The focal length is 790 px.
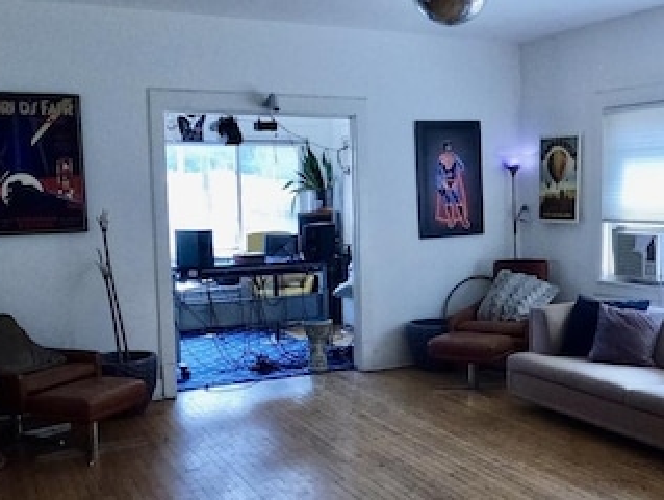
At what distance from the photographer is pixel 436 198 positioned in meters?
7.00

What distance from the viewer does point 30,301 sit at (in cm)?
583

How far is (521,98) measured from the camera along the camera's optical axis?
7.25 metres

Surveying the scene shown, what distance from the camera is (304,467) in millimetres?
4519

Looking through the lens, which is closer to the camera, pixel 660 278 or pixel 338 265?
pixel 660 278

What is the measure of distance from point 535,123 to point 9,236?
4386 millimetres

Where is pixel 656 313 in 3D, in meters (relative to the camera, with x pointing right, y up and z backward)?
(2.23, -0.43, -5.14)

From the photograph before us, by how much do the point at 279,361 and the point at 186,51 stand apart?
2.89 meters

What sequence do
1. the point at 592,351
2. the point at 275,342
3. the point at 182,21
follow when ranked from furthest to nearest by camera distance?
the point at 275,342 → the point at 182,21 → the point at 592,351

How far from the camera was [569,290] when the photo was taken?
674 cm

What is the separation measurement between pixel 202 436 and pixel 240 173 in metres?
5.37

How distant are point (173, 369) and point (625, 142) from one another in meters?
3.96

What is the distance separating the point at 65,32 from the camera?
19.2ft

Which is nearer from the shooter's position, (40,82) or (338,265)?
(40,82)

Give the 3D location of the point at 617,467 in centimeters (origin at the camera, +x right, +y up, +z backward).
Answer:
(161, -123, -422)

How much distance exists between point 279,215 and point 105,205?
445 centimetres

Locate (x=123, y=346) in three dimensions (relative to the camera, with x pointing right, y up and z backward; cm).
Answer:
(-151, -72, -602)

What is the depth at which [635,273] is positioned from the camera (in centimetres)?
590

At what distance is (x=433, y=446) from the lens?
4.75m

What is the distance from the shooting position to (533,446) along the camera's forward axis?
15.3 ft

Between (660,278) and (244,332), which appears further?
(244,332)

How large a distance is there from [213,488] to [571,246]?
3.86 metres

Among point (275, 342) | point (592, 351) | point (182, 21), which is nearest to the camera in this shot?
point (592, 351)
